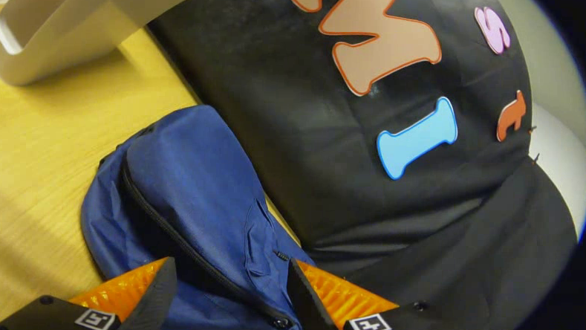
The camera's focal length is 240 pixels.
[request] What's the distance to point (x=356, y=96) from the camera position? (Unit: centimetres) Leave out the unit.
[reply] 53.1
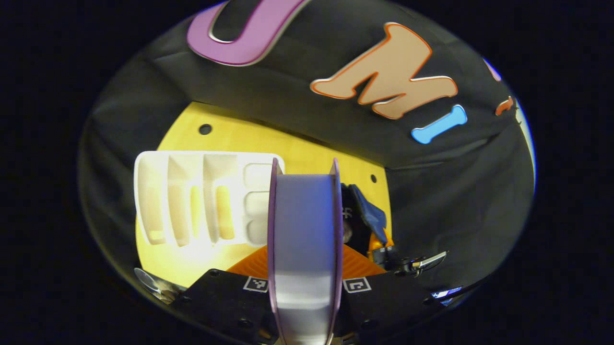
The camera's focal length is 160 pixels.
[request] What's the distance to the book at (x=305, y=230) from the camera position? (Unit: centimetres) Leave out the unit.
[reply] 7.9
